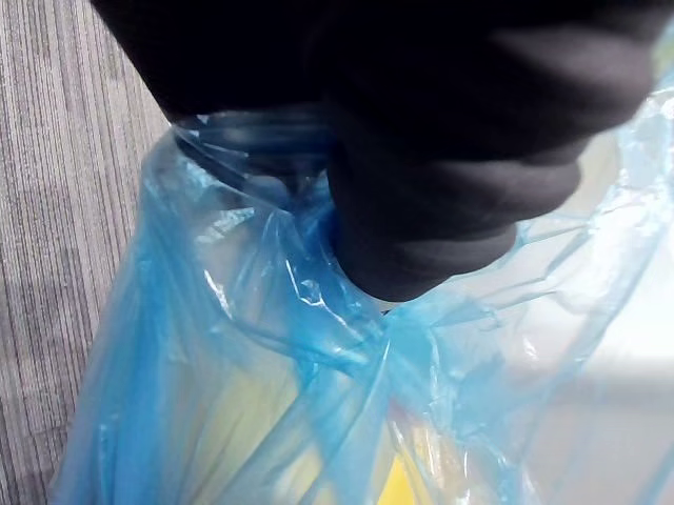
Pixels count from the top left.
Question: Is it point x=44, y=245 or point x=469, y=249 that's closer to the camera? Answer in a sentence.
Answer: Point x=469, y=249 is closer to the camera.

Question: Can you tell if point x=40, y=278 is more than 300 mm away from the camera? Return a boolean.
Answer: true

Question: Verify: point x=553, y=23 has smaller depth from the camera than point x=55, y=95. Return a boolean.
Answer: true

Question: So how far away from us is point x=92, y=288 in this picture, in millimetres? A rough figure will do. Tell me briefly.
Answer: Depth: 541 mm.

